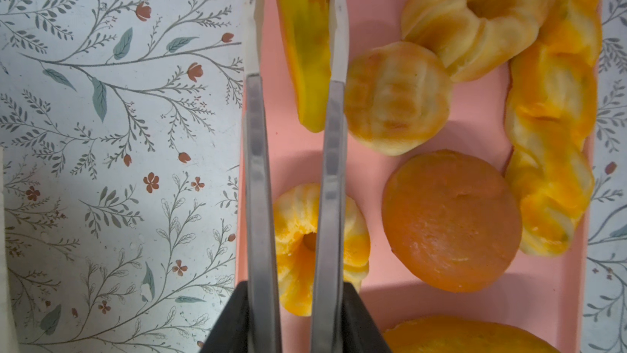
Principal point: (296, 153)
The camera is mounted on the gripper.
Give three numbers, x, y, z, in cm: the position of the yellow pastry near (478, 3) relative to the camera, with axes x right, y up, z backward.
(13.4, 10.3, -18.6)
